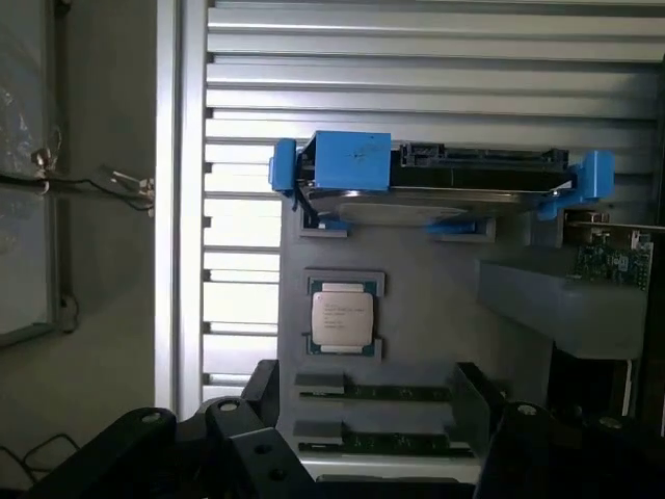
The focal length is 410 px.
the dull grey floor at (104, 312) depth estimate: 114.0 cm.
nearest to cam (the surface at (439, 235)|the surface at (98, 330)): The surface at (439, 235).
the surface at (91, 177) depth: 110.3 cm.
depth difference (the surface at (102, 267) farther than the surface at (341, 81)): 83.4 cm.
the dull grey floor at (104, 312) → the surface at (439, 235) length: 112.4 cm.
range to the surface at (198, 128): 30.2 cm.
